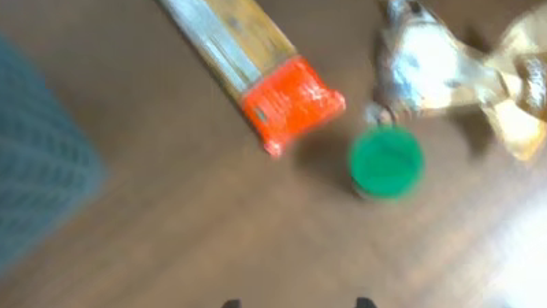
Question: Quick one: the crinkled snack bag located at column 471, row 65 or the orange pasta packet located at column 235, row 36, which is farther out from the camera?
Answer: The orange pasta packet.

Question: Tell me the distance from the viewpoint to the green-lidded jar located at column 386, row 163.
Answer: 39.2 cm.

Question: What depth does the camera see the spot at pixel column 255, row 288 at?
Answer: 47.2 cm.

Question: Which of the spot at pixel column 55, row 192 and the spot at pixel column 492, row 92 is at the greater distance from the camera?
Answer: The spot at pixel column 55, row 192.

Question: Which one's nearer, the spot at pixel column 311, row 7 or the spot at pixel column 531, row 253?
Answer: The spot at pixel column 531, row 253.

Question: Where along the depth axis is the spot at pixel column 224, row 289, counting from the camera?
Answer: 47.7 cm.

Question: Distance of the spot at pixel column 49, row 190 from the lens?
Answer: 46.6 cm.

